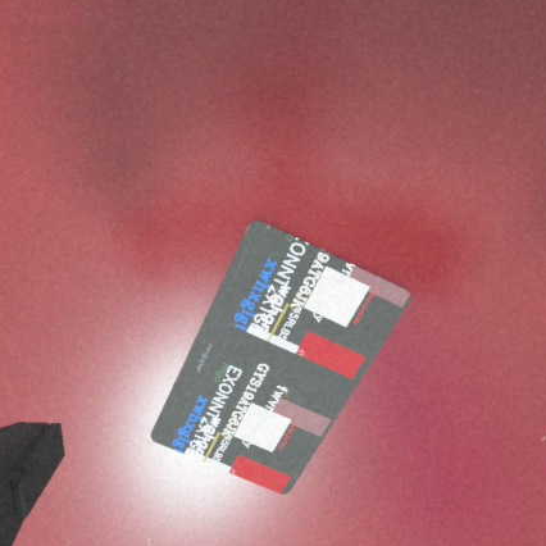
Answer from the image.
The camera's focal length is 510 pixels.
Q: Can you tell which is nearer the fingertips, point (296, 481) or the card at (277, 358)?
Options: the card at (277, 358) | point (296, 481)
A: the card at (277, 358)
Q: How much should the claw move across and up or down to aim at point (76, 531)?
Options: 81 mm right; 82 mm down | 81 mm right; 82 mm up | 81 mm left; 82 mm down | 81 mm left; 82 mm up
A: 81 mm left; 82 mm down
Q: Which horizontal and vertical shift centers the end effector on point (12, 155)?
Options: 83 mm right; 57 mm down | 83 mm left; 57 mm up | 83 mm left; 57 mm down | 83 mm right; 57 mm up
A: 83 mm left; 57 mm up
Q: How much more forward travel do the fingers need to be level with point (76, 531)?
Options: 27 mm | 129 mm | 59 mm
A: 59 mm
Q: How far in front of the end effector tip, along its axis, is point (12, 155)?
Options: 56 mm | 184 mm | 123 mm | 83 mm
A: 56 mm
